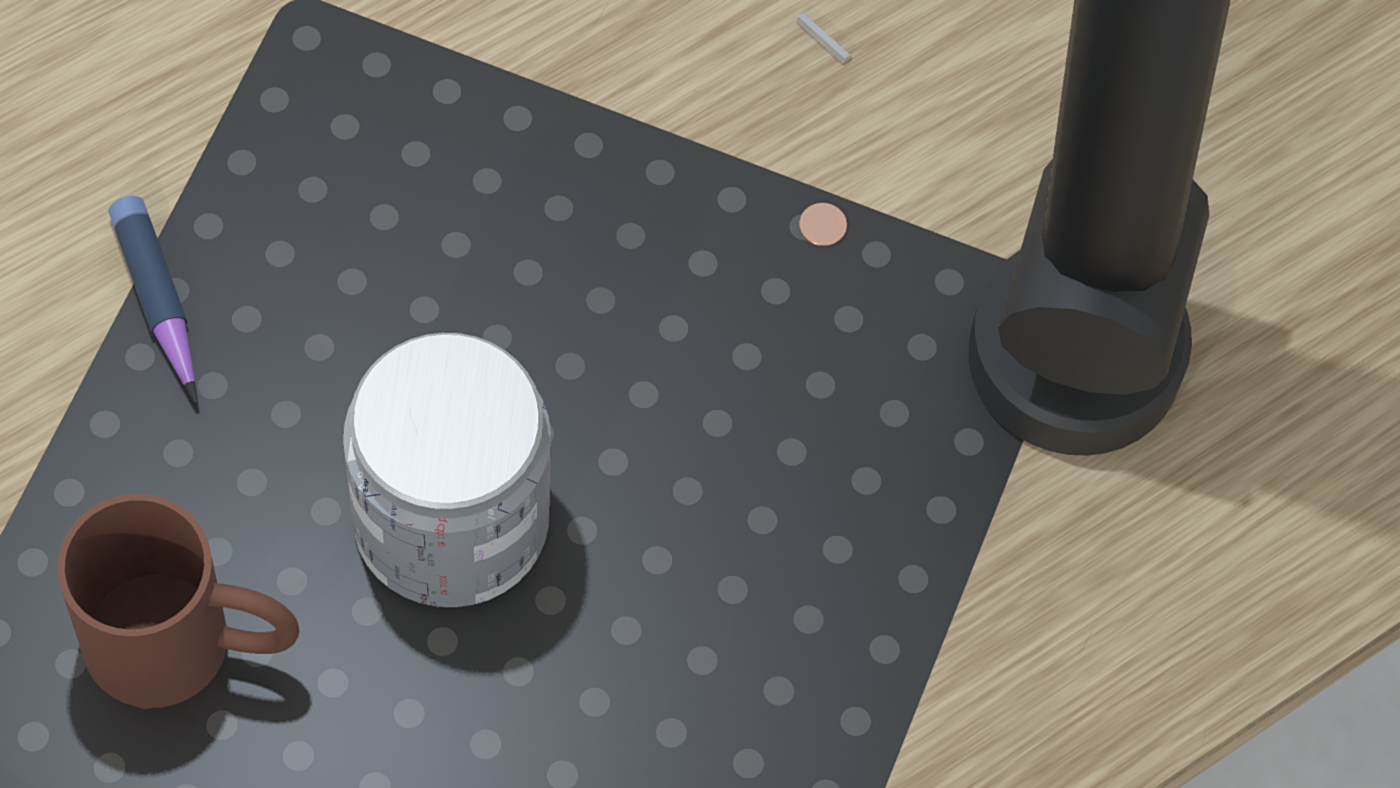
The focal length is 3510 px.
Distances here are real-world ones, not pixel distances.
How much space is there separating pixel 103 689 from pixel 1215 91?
0.61 metres

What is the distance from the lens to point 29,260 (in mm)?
1650

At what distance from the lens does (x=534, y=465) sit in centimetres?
151.1

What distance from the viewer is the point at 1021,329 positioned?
5.081ft

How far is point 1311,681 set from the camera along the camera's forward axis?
159.4cm

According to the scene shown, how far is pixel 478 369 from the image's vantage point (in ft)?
4.96

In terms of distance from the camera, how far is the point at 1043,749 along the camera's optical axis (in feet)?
5.17

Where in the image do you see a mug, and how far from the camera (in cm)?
(147,585), 158.2 cm

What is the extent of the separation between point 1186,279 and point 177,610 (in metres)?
0.47

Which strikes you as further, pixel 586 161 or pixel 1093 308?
pixel 586 161

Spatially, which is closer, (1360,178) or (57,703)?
(57,703)

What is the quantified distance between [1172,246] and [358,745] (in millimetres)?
420

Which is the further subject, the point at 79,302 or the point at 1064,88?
the point at 79,302

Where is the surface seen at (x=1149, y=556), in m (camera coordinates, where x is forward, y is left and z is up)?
(1.615, -0.207, -0.075)

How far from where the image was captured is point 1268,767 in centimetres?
244.5

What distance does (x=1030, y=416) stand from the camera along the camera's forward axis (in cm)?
160.8

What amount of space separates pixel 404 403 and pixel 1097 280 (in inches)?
11.92

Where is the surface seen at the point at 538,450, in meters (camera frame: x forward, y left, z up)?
(1.504, 0.069, -0.024)
